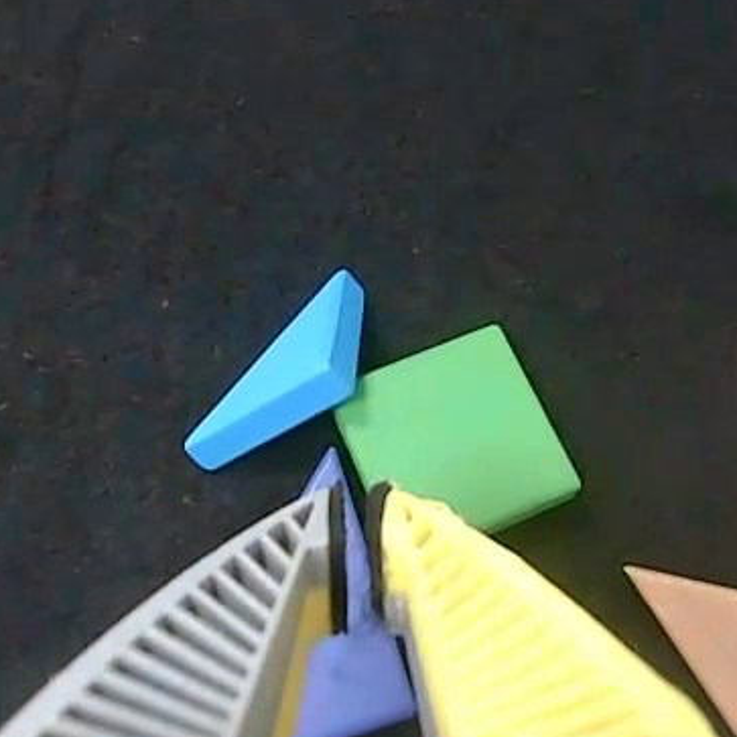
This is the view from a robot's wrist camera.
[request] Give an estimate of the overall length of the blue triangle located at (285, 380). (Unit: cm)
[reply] 3.9
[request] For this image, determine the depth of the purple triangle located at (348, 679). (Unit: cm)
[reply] 14.9
